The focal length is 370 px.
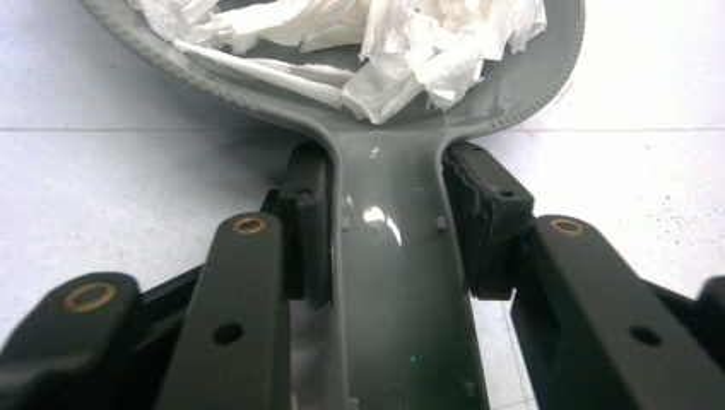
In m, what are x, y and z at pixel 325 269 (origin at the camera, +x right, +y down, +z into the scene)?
(-0.008, 0.014, 0.080)

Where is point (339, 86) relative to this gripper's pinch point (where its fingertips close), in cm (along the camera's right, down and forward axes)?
(-1.2, -3.1, 0.4)

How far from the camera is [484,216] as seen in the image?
7.8 cm

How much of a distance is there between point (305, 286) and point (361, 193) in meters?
0.03

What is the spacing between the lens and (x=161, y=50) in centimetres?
8.9

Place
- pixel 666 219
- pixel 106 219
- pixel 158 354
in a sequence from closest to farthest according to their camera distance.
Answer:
pixel 158 354 → pixel 106 219 → pixel 666 219

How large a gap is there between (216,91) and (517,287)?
8.1 cm

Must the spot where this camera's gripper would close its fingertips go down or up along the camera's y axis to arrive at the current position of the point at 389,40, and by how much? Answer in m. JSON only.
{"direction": "up", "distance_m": 0.043}

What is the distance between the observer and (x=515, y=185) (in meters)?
0.08

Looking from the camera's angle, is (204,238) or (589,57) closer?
(204,238)

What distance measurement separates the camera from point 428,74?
0.346 ft

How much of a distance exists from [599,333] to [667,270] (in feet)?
0.41

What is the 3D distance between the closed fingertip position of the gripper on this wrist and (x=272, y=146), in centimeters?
3.6

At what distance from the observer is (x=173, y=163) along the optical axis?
0.346 feet

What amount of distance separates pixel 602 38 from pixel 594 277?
0.547 ft

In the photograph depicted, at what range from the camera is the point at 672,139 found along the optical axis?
0.17 metres

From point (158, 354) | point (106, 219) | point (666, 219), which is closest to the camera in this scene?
point (158, 354)

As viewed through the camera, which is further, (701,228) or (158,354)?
(701,228)

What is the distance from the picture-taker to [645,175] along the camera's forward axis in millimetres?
155

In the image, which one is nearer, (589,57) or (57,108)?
(57,108)

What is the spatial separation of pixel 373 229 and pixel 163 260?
0.06m

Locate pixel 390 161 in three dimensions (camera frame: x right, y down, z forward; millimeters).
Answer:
(7, -11, 96)

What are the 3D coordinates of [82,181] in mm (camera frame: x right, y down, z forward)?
(-74, -6, 98)

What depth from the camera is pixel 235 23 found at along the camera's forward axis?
0.10 meters

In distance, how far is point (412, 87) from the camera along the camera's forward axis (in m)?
0.11

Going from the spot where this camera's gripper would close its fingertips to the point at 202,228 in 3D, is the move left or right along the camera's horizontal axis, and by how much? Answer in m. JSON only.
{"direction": "left", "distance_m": 0.049}

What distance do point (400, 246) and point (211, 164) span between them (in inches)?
2.42
